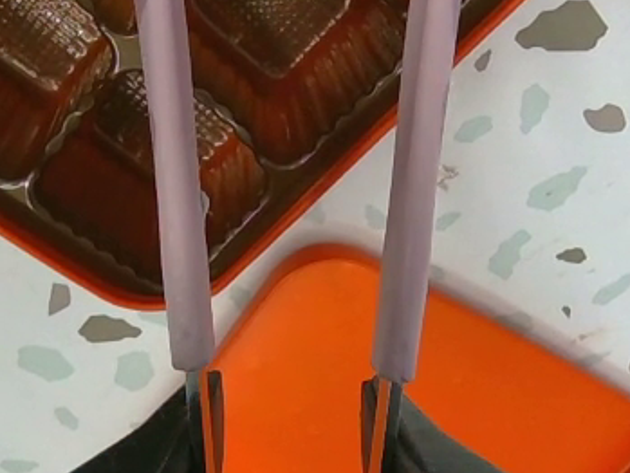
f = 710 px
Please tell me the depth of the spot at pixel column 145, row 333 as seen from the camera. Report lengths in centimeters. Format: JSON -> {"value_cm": 24.3}
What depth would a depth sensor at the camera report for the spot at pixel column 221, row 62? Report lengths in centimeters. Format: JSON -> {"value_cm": 18.7}
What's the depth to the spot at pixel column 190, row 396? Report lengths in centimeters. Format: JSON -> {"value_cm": 11.8}
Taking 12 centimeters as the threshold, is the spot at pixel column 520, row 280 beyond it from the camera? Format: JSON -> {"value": true}
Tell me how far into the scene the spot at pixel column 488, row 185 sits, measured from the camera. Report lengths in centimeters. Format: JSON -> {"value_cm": 22.7}
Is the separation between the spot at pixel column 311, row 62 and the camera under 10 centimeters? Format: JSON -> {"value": false}
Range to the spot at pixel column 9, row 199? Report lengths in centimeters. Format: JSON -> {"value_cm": 15.5}
